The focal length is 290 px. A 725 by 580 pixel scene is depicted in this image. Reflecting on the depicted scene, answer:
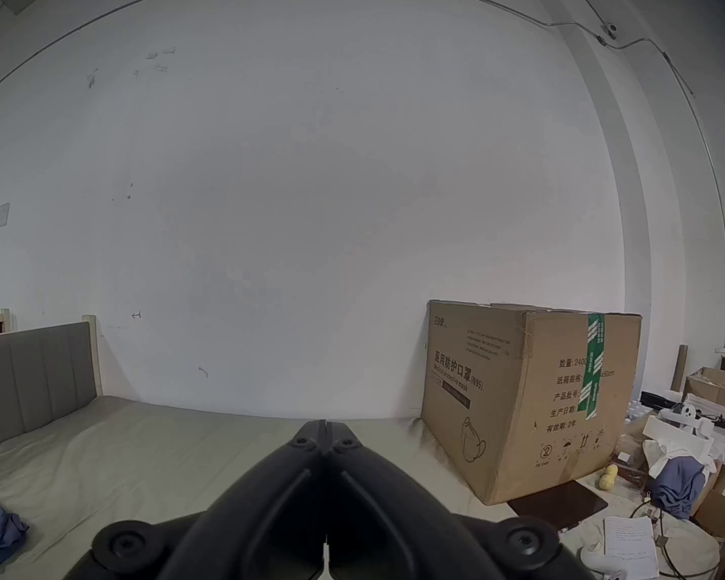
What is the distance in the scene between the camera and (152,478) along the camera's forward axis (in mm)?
501

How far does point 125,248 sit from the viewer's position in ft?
3.197

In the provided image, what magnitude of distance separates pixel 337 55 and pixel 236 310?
1.319 m

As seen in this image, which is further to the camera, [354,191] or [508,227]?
[508,227]

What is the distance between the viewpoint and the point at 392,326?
3.770 ft

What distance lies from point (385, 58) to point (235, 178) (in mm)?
970

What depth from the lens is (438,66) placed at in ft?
3.902

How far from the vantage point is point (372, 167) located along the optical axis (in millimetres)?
1138

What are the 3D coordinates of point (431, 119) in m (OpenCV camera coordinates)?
(0.342, -0.785, 1.175)

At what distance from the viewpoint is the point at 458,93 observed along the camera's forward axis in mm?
1197

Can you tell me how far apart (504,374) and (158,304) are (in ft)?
4.144

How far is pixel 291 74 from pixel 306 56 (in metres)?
0.152

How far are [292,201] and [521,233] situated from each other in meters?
1.039

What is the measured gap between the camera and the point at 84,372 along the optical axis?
81.4 cm

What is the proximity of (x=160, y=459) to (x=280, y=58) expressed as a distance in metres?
1.738

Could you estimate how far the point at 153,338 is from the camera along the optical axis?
995 mm

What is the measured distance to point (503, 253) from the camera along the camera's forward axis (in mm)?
1214

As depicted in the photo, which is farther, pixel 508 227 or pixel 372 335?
pixel 508 227

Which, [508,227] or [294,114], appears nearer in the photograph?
[294,114]

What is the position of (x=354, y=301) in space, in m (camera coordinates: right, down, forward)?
(-0.032, 0.043, 1.127)

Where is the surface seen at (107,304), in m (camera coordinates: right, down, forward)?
(-1.147, 0.050, 0.954)
